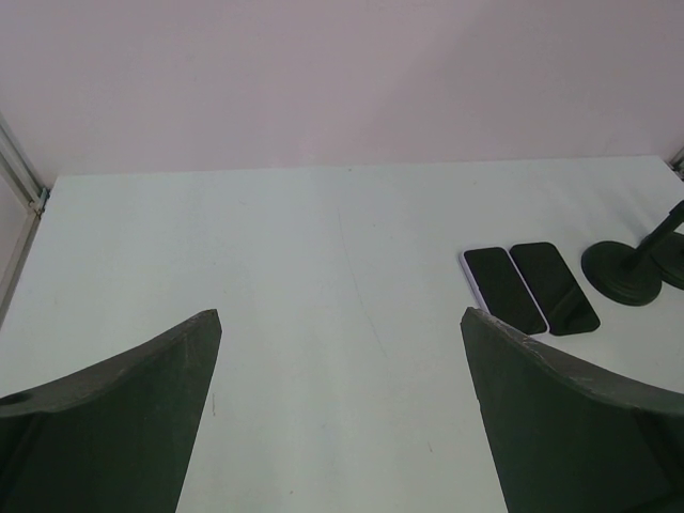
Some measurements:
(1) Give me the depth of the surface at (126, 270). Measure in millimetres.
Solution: 555 mm.
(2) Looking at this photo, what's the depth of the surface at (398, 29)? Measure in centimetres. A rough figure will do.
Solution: 55 cm.
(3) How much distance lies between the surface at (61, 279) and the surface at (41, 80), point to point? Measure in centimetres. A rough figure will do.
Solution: 26 cm.
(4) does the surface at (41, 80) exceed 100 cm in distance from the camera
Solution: No.
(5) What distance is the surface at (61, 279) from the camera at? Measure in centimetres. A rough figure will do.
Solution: 54 cm.
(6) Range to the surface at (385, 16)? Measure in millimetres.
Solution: 536 mm.
